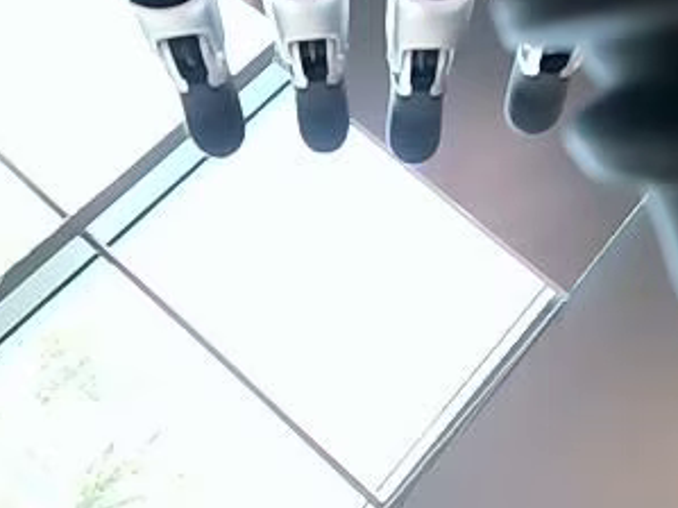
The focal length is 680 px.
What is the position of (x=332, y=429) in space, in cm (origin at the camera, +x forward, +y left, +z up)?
(215.5, 2.0, -54.8)

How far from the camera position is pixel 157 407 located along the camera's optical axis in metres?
2.163

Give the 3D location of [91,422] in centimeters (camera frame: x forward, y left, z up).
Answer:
(213.5, 76.8, -52.3)

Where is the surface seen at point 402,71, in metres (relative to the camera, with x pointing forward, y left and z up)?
(0.153, -0.014, 0.041)

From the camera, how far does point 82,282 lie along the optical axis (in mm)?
2270

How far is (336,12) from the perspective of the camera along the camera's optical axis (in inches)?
5.64

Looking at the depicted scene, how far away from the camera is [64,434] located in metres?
2.119

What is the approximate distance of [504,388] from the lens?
2.060 meters

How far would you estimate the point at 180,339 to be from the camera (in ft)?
7.324

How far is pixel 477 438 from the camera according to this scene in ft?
6.623

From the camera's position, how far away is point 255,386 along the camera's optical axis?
218.9 cm

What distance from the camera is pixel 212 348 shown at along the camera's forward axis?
222.1cm
